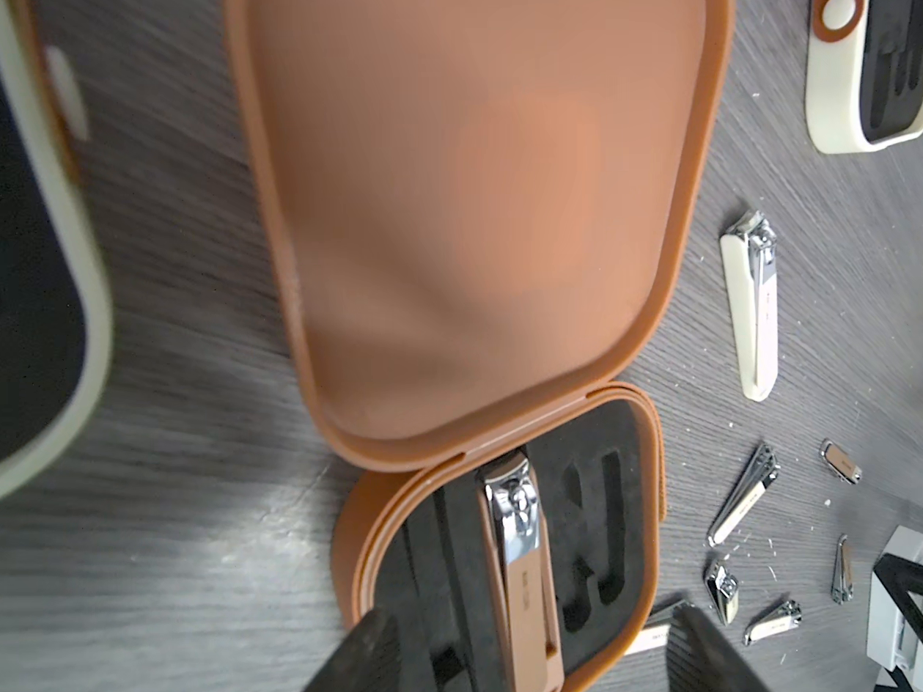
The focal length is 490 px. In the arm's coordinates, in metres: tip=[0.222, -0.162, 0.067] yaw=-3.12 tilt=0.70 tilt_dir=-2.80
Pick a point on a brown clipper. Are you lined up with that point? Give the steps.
Brown clipper: pixel (513, 539)
Going straight down, the gripper lands at: (430, 546)
Gap right in the picture ≈ 0.023 m
Gap up in the picture ≈ -0.005 m
Picture right, in the arm's axes = (cos(yaw), sin(yaw)) = (cos(-3.12), sin(-3.12)) = (-1.000, -0.022)
Picture up, in the arm's axes = (-sin(yaw), cos(yaw)) = (0.022, -1.000)
Move = gap right · picture right + gap up · picture up = 0.023 · (-1.000, -0.022) + (-0.005) · (0.022, -1.000) = (-0.023, 0.004) m
Target = tip + move = (0.222, -0.162) + (-0.023, 0.004) = (0.199, -0.158) m
Length of the move = √((-0.023)² + 0.004²) = 0.023 m
Lined up (within 0.02 m)? 0.023 ≥ 0.02, so no
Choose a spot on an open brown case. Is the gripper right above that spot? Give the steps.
Open brown case: pixel (479, 203)
Going straight down, the gripper lands at: (430, 546)
Gap right in the picture ≈ 0.008 m
Gap up in the picture ≈ 0.077 m
Picture right, in the arm's axes = (cos(yaw), sin(yaw)) = (cos(-3.12), sin(-3.12)) = (-1.000, -0.022)
Picture up, in the arm's axes = (-sin(yaw), cos(yaw)) = (0.022, -1.000)
Move = gap right · picture right + gap up · picture up = 0.008 · (-1.000, -0.022) + 0.077 · (0.022, -1.000) = (-0.006, -0.077) m
Target = tip + move = (0.222, -0.162) + (-0.006, -0.077) = (0.216, -0.239) m
Length of the move = √((-0.006)² + (-0.077)²) = 0.077 m
Lined up (within 0.02 m)? 0.077 ≥ 0.02, so no
